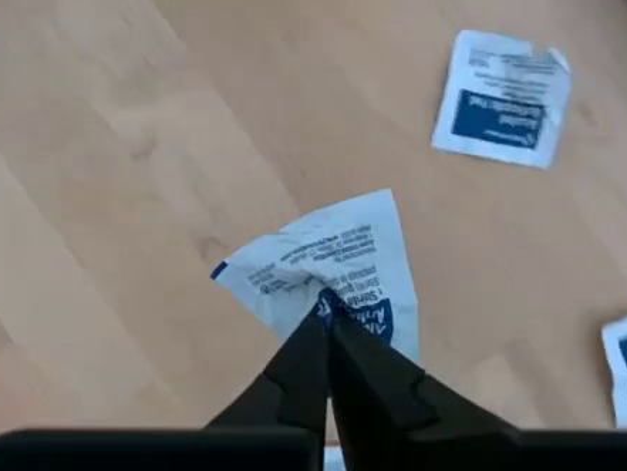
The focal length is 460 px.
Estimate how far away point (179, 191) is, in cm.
19.8
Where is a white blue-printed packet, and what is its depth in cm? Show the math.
Location: (499, 123)
Endpoints: (447, 86), (565, 114)
Span in pixels = sqrt((565 - 447)**2 + (114 - 86)**2) = 121 px
True span ~ 4.9 cm
Depth = focal length * true span / span in pixels = 460 * 4.9 / 121 = 18.6 cm
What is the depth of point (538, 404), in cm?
19.7
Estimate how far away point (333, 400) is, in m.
0.091
